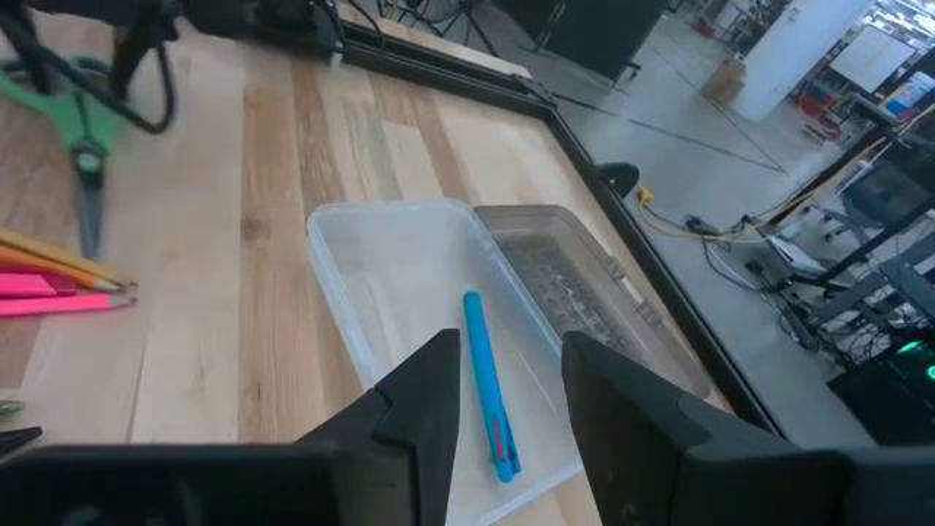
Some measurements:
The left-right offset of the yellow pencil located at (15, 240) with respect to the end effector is 23.1 centimeters left.
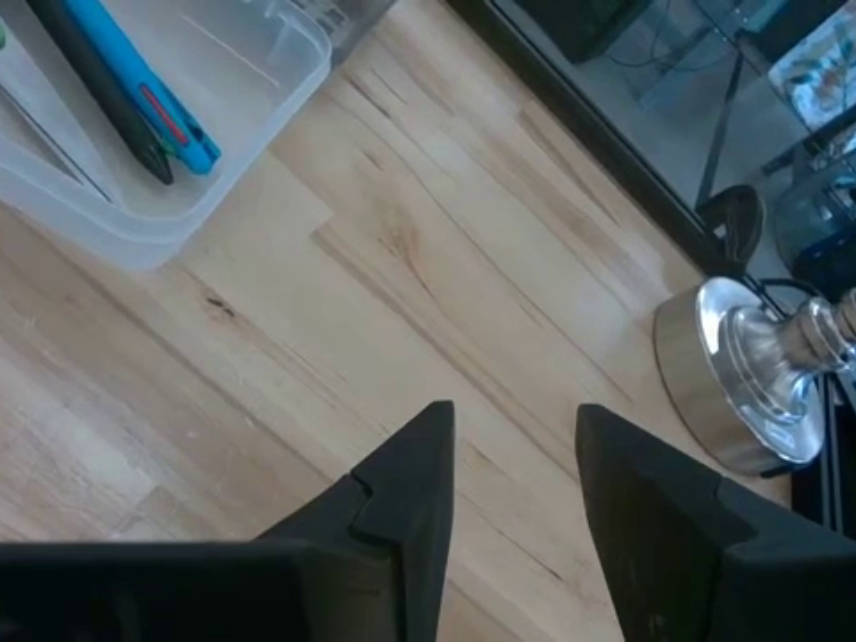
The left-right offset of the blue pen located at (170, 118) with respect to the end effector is 11.7 centimeters left.
